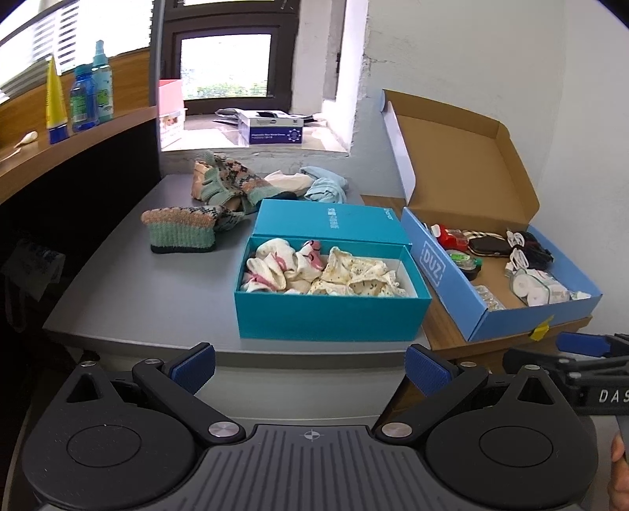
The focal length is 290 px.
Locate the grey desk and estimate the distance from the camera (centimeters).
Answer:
(157, 283), 28.4 centimeters

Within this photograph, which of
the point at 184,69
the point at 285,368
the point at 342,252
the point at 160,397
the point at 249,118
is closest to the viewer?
the point at 160,397

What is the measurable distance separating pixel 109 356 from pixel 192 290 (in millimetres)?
115

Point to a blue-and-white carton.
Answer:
[271, 128]

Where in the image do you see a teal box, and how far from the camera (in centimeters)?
(330, 315), 22.7 centimeters

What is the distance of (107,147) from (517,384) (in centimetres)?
51.7

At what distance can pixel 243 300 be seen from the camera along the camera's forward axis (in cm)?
21.5

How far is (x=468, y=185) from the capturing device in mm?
492

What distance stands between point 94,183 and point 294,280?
0.334 metres

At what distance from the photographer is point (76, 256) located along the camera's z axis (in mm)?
290

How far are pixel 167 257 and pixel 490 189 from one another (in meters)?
0.586

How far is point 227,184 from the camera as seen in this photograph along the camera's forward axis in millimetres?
408

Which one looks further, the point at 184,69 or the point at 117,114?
the point at 184,69

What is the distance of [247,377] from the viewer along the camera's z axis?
254mm

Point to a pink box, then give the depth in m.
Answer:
(171,106), 0.562 m

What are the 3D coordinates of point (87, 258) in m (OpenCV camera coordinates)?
(-0.305, -0.021, 0.312)

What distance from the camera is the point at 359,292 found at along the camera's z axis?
10.07 inches

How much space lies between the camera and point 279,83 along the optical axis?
47.26 inches

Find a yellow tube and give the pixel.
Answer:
[55, 102]

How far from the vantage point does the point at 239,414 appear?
0.306 meters

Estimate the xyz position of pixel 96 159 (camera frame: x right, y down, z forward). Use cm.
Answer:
(-31.5, -16.5, 31.7)

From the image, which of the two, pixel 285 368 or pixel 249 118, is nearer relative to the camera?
pixel 285 368
